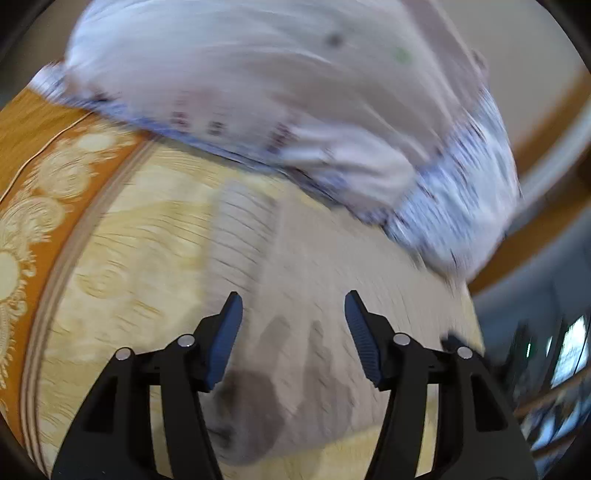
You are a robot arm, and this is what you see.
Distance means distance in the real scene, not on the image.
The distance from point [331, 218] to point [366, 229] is 3.3 in.
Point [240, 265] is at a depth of 6.4 in.
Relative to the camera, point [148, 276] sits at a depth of 4.9 in.
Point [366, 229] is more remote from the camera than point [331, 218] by 2.2 in.
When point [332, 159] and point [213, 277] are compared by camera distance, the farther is point [332, 159].
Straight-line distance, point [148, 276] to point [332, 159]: 8.4 in.
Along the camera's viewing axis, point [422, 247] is 14.3 in out.
